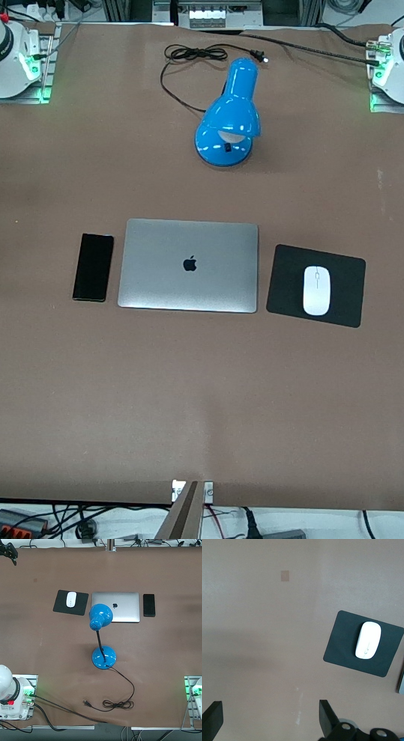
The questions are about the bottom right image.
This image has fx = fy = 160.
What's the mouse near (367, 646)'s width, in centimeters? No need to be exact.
6 centimeters
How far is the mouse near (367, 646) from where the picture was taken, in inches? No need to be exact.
19 inches
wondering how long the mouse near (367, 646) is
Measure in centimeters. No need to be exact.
11 centimeters
